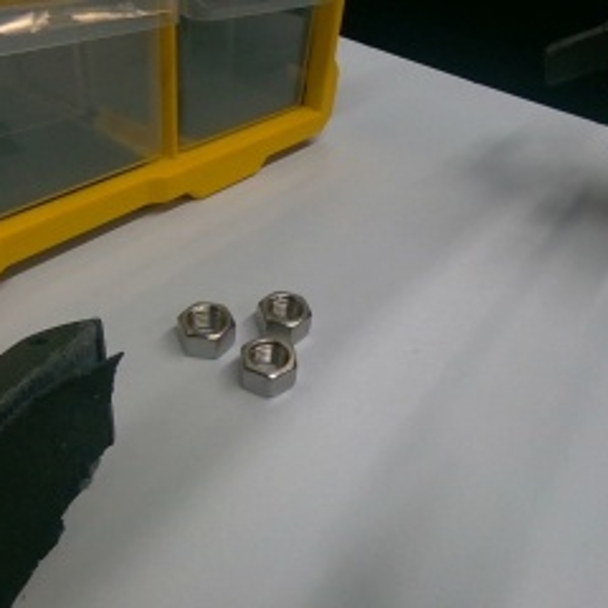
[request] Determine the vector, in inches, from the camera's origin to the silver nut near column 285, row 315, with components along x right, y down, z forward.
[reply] (-0.7, 0.2, 9.4)
